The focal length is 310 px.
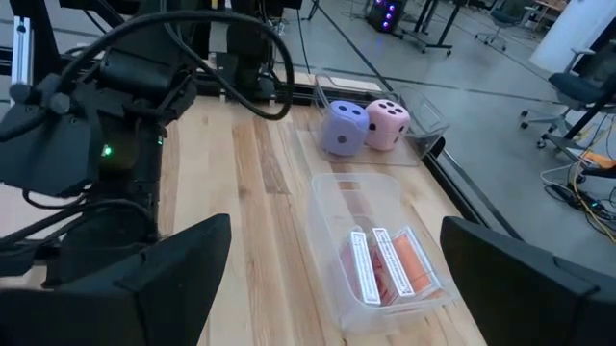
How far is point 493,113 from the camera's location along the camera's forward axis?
3.54m

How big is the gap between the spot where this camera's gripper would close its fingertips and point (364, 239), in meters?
0.28

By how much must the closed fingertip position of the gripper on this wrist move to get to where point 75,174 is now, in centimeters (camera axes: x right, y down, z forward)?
(-15.4, -2.0, 8.3)

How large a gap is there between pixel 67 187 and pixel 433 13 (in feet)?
21.17

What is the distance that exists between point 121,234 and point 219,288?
16.1cm

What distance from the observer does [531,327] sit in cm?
7.0

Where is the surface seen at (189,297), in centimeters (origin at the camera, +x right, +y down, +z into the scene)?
(-3.0, 3.0, 7.8)

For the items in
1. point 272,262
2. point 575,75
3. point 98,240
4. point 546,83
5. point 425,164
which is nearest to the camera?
point 98,240

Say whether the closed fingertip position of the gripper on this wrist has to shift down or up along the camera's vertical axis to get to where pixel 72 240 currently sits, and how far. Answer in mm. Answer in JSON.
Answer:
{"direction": "down", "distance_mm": 28}

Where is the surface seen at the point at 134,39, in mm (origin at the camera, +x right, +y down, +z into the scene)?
(-143, -113, 256)

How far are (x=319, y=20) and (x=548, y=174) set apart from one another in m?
3.65

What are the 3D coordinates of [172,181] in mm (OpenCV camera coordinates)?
(-204, 8, 470)

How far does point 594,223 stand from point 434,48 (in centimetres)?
360.1

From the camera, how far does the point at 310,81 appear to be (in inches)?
32.69

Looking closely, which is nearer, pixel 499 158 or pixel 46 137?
pixel 46 137

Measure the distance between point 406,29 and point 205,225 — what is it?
19.366ft

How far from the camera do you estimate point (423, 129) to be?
665mm

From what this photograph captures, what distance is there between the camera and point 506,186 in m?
2.43

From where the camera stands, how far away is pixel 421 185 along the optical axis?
0.62m

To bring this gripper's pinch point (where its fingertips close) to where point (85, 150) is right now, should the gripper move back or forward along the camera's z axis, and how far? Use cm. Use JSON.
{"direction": "forward", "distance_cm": 8.5}

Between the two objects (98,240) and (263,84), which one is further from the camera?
(263,84)

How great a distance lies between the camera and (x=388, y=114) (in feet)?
2.07

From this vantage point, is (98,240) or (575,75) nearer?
(98,240)

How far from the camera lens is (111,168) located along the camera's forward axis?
0.23 m

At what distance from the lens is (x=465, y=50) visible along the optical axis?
522.9 cm

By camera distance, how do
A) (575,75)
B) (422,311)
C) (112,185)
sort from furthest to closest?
(575,75) → (422,311) → (112,185)

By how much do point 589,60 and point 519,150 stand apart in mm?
1368
